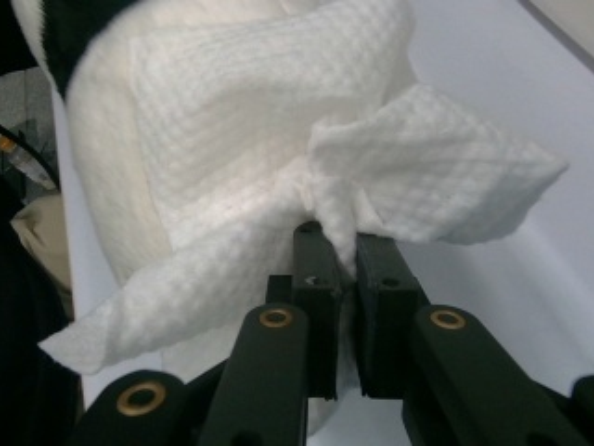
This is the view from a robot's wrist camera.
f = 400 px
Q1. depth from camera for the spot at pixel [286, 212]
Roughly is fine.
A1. About 10cm.

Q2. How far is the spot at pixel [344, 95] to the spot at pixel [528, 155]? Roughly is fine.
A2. About 4cm.

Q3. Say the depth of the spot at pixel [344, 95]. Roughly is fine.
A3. About 10cm.

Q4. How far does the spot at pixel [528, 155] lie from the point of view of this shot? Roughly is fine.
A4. About 9cm.

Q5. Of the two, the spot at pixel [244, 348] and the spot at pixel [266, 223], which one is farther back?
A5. The spot at pixel [266, 223].

